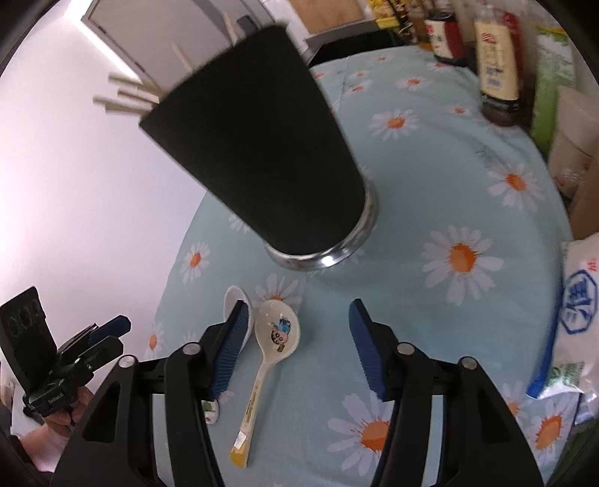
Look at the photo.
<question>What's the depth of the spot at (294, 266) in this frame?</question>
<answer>200 mm</answer>
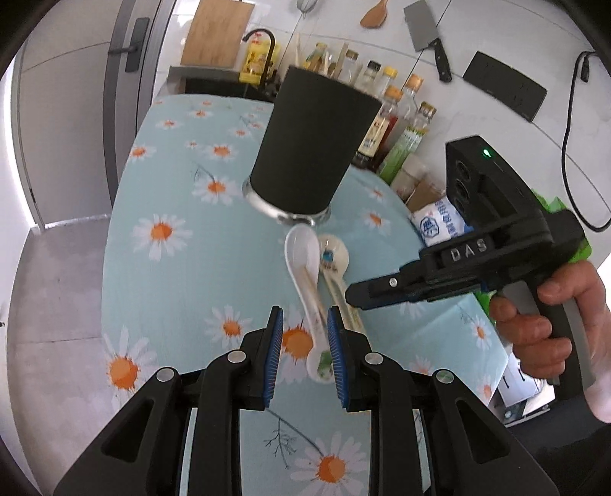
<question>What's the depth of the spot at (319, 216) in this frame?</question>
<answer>290 mm</answer>
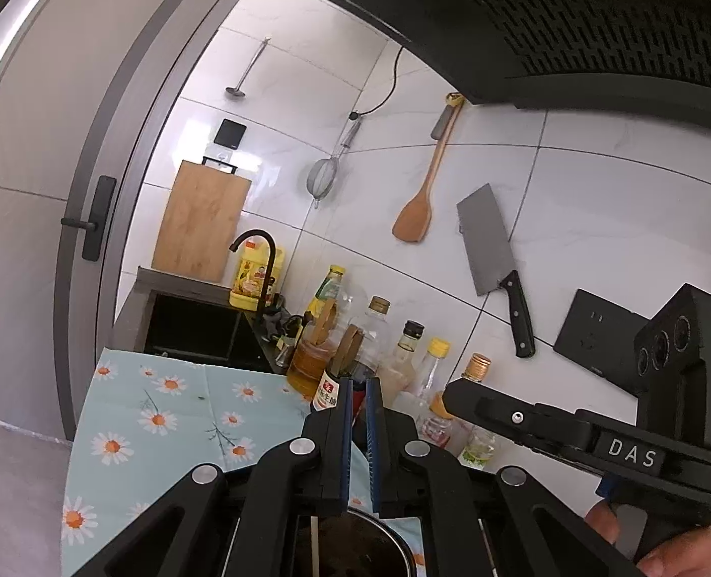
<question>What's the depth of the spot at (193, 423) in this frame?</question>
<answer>406 mm</answer>
